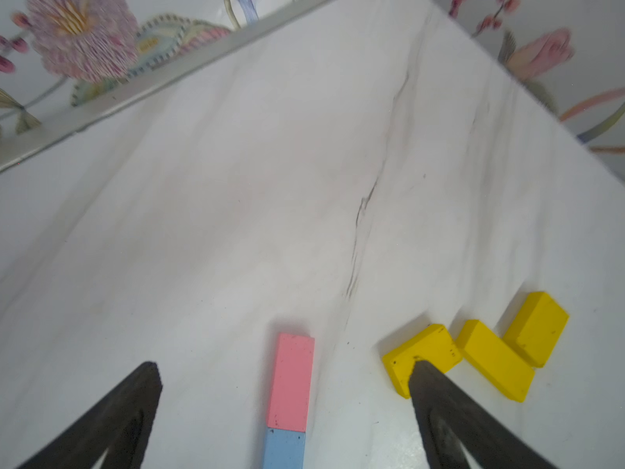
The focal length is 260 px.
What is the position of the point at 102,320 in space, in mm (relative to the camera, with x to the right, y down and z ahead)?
(-164, 63, 190)

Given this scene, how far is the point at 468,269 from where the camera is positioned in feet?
0.909

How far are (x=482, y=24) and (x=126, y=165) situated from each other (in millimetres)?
531

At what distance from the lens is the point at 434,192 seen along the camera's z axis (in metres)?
0.293

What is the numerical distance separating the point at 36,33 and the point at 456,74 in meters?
0.444

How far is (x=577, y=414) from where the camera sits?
26.2cm

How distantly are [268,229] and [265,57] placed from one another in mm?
194

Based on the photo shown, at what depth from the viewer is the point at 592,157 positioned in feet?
1.186

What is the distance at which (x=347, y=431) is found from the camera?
212mm

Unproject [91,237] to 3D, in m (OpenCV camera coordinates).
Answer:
(-0.185, 0.003, 0.203)

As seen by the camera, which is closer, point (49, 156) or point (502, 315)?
point (49, 156)

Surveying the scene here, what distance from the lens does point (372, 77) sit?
32.0cm

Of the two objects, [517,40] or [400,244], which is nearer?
[400,244]

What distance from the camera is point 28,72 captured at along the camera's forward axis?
0.682 ft

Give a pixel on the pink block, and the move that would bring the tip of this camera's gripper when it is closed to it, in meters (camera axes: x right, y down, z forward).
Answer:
(290, 382), offset (-0.007, 0.055, 0.102)

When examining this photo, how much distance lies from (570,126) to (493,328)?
34.9cm

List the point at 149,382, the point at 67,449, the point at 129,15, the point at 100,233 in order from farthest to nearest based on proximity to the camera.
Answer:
the point at 129,15 > the point at 100,233 > the point at 149,382 > the point at 67,449

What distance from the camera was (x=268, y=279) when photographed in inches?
8.98
